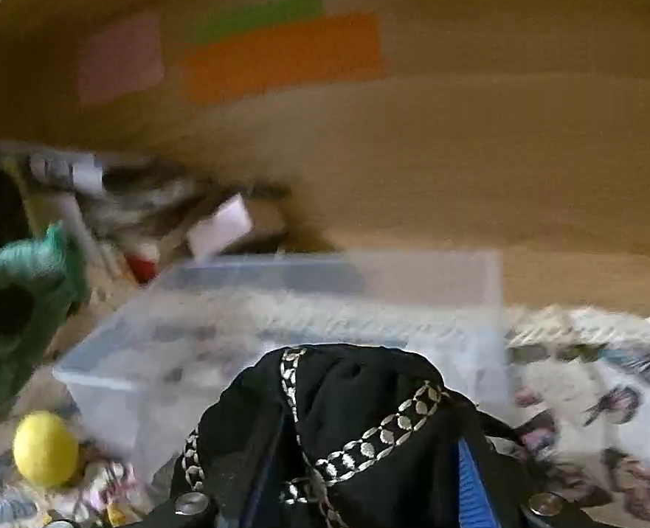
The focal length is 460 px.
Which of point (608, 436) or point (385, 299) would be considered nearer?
point (608, 436)

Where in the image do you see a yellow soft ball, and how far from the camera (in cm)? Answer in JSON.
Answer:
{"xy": [46, 450], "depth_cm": 23.4}

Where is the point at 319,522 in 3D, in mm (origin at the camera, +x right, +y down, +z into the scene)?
(-2, 58, 91)

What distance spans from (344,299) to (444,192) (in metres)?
0.136

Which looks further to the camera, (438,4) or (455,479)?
(438,4)

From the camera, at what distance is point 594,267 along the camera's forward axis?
1.210 ft

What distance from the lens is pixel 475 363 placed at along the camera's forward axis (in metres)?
0.302

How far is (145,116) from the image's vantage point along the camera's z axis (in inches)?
18.70

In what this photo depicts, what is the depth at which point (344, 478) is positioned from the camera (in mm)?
95

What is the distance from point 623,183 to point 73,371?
0.441 m

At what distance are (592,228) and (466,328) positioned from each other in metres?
0.158

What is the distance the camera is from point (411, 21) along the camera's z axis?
34.2 centimetres

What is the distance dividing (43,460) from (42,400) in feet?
0.392

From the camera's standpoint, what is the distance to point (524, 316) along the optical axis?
325 millimetres

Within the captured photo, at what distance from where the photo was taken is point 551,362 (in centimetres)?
28.5

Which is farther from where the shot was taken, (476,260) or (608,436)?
(476,260)

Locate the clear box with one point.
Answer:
(300,291)

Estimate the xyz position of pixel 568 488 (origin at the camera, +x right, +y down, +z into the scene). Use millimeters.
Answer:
(128, 117, 194)

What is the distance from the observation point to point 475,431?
9.7cm
